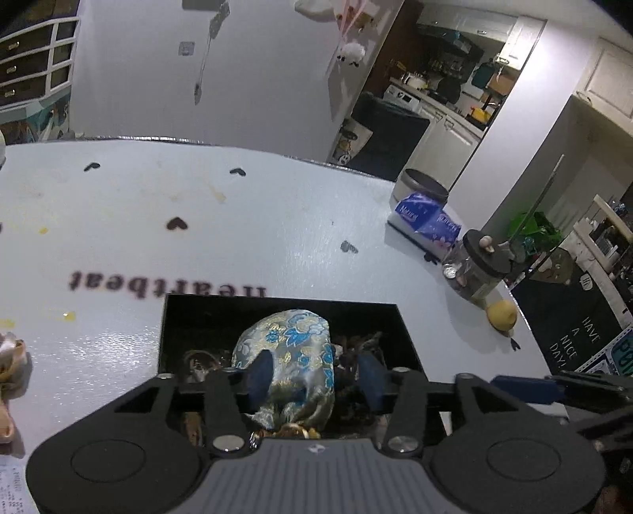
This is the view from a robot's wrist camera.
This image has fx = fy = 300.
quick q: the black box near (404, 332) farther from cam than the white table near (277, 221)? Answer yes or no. no
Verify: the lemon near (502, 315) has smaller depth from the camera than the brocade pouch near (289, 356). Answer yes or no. no
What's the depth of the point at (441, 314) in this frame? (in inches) 15.4in
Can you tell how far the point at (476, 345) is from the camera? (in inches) 14.8in
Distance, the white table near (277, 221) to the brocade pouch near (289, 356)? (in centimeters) 26.2cm
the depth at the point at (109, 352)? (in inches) 8.2in
